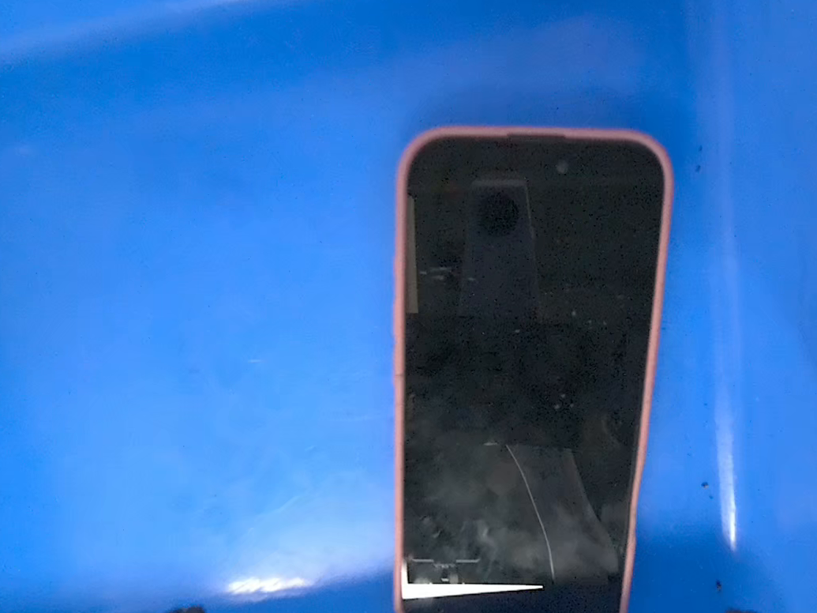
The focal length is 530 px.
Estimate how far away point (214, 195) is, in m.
0.160
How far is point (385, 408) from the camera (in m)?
0.169
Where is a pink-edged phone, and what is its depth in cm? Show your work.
Location: (527, 374)
Opposite edges: (395, 385), (652, 395)
Apparent span = √((652 − 395)² + (395 − 385)²) = 257 px
Physical span ≈ 7.7 cm
Distance from the camera = focal length × physical span / apparent span = 530 × 7.7 / 257 = 15.9 cm
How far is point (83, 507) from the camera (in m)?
0.182
